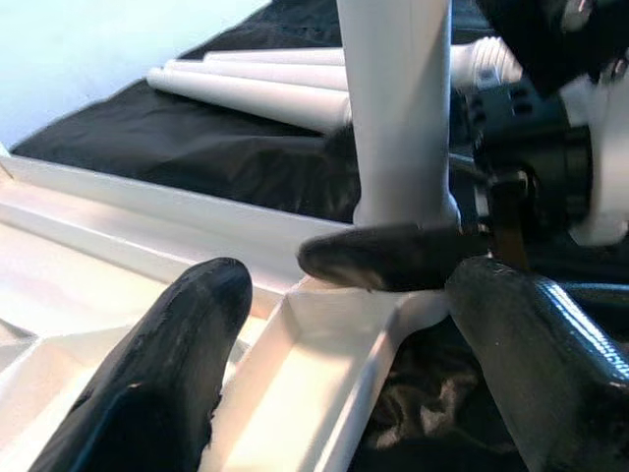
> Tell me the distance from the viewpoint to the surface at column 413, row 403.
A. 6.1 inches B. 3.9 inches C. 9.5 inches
A.
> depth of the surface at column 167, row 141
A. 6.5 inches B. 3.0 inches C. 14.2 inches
C.
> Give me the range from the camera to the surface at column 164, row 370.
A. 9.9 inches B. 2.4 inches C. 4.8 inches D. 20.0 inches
B.
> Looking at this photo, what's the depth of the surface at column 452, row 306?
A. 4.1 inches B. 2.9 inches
A.
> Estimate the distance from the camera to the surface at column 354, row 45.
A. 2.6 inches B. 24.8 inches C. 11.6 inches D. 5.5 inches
D.
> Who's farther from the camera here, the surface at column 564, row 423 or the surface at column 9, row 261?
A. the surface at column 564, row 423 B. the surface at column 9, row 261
B.
